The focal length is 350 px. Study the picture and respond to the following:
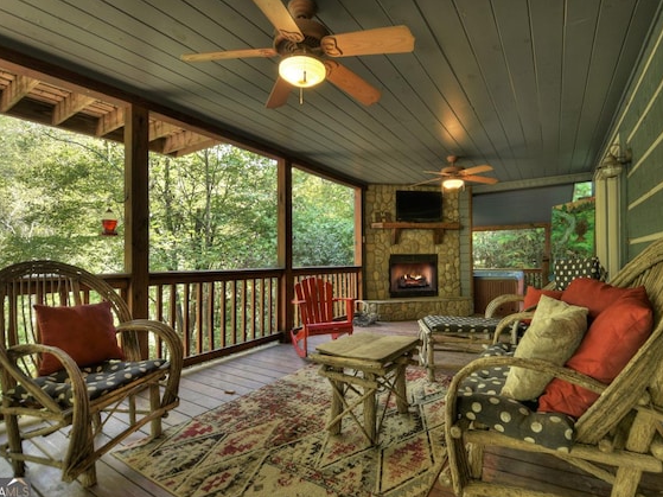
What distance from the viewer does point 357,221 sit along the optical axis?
20.9ft

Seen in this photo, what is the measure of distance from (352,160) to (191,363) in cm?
327

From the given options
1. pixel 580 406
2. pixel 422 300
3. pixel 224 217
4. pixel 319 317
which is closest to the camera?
pixel 580 406

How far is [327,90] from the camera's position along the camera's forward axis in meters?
2.88

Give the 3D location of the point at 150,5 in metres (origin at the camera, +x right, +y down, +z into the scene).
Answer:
(-0.96, -1.29, 1.88)

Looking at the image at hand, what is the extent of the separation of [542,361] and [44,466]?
2311 millimetres

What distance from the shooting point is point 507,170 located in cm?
544

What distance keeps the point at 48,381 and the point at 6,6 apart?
196 centimetres

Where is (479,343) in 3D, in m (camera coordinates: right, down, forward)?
(1.21, 0.77, 2.85)

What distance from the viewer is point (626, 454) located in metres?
1.10

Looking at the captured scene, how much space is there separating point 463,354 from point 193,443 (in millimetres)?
2749

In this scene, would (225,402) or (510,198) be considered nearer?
(225,402)

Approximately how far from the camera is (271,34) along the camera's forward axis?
2.16 metres

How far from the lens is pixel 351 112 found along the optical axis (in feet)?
10.8

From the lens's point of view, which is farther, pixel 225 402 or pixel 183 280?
pixel 183 280

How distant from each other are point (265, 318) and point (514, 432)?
344 centimetres

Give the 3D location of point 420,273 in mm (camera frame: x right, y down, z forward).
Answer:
(1655, 462, 6514)

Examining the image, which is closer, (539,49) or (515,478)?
(515,478)

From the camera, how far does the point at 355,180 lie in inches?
241

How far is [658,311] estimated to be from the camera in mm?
1258

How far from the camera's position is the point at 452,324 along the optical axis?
9.73 feet

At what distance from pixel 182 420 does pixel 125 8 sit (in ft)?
7.93

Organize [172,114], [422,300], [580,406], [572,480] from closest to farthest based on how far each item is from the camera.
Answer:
[580,406], [572,480], [172,114], [422,300]
